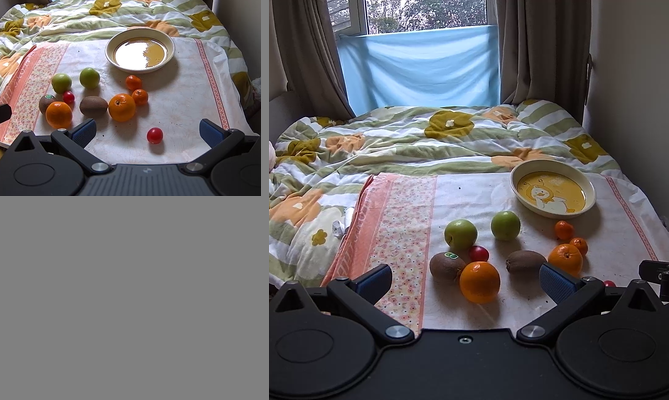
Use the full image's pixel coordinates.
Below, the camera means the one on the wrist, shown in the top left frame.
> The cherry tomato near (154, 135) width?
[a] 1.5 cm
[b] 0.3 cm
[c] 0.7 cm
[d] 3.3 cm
d
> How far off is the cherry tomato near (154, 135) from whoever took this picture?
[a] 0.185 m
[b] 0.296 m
b
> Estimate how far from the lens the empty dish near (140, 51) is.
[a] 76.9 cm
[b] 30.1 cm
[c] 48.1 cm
c
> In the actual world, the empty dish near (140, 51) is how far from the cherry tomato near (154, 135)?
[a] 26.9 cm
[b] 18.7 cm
a
